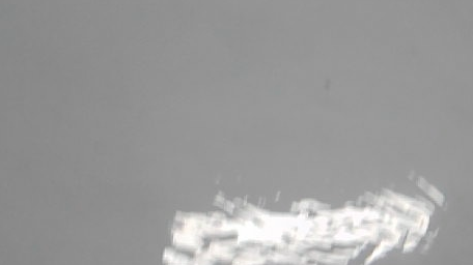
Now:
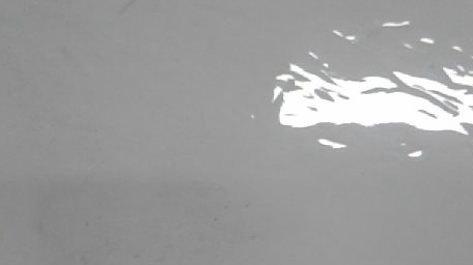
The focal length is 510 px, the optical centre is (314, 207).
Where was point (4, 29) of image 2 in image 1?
out of view
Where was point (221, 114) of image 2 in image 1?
out of view
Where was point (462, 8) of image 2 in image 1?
[280, 204]
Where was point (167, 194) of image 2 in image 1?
out of view
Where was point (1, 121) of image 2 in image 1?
out of view
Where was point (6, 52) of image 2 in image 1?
out of view
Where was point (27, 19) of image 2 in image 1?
out of view
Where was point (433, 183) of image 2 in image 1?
out of view
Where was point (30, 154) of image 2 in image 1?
out of view
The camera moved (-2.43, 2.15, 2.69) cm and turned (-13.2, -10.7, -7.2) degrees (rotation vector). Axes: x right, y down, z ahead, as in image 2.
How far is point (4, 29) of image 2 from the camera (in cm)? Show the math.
Same point in image 1: out of view, so can't triangulate
Estimated depth ≈ 17.0 cm
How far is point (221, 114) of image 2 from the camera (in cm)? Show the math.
Same point in image 1: out of view, so can't triangulate
Estimated depth ≈ 17.2 cm
